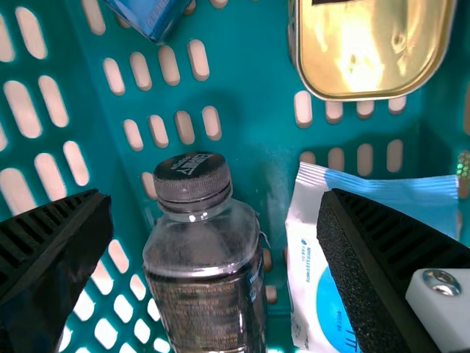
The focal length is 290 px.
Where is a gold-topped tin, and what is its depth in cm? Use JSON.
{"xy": [374, 48], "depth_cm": 10.9}
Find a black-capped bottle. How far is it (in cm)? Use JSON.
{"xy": [202, 251], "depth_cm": 14.4}
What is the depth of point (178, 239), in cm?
14.8
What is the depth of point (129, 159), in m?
0.196
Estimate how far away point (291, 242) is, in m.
0.162
